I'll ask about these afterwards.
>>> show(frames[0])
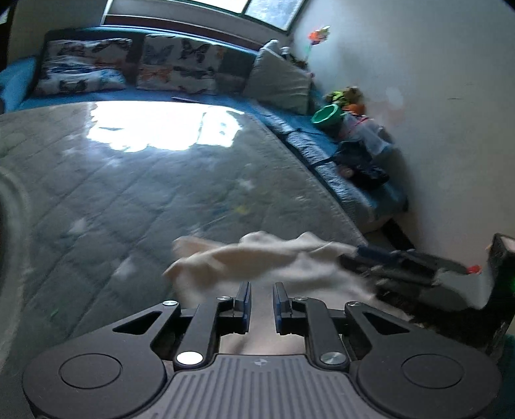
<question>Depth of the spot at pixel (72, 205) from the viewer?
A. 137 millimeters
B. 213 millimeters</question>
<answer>B</answer>
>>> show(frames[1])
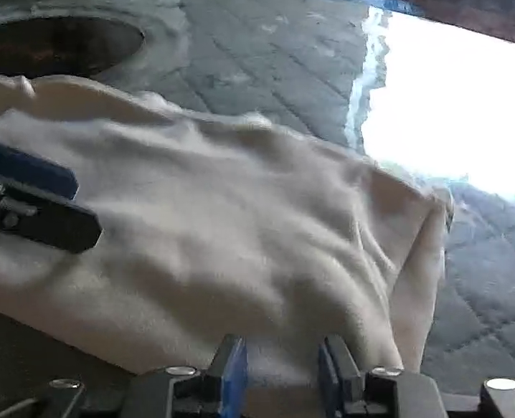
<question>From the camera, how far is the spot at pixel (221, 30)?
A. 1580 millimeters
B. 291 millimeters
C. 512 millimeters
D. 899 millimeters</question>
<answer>C</answer>
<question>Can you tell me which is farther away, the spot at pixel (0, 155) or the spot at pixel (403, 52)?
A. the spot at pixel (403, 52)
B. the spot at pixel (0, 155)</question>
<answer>A</answer>
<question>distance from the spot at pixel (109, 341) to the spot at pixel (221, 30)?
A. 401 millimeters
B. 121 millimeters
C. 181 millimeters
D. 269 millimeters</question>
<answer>A</answer>
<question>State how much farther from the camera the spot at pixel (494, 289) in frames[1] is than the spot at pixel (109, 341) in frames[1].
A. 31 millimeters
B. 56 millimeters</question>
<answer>B</answer>
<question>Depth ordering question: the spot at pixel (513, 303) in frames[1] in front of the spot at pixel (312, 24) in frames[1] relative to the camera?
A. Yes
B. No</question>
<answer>A</answer>
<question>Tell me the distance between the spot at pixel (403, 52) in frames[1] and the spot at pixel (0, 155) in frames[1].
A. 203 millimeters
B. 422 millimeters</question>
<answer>B</answer>
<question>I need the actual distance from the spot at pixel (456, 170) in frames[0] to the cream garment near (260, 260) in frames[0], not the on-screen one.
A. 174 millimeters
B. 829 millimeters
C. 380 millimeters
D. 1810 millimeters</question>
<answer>D</answer>
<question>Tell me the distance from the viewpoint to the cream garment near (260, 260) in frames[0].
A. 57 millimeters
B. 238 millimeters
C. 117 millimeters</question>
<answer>B</answer>
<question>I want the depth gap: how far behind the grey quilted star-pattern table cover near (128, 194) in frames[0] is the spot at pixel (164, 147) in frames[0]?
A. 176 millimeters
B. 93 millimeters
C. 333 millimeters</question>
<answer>B</answer>
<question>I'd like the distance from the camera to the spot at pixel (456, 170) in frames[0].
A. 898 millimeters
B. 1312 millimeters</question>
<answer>B</answer>
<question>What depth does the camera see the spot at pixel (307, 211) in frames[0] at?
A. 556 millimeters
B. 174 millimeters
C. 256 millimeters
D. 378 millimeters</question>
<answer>D</answer>
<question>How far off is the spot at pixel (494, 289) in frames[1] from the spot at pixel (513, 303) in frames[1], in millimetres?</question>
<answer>12 millimeters</answer>
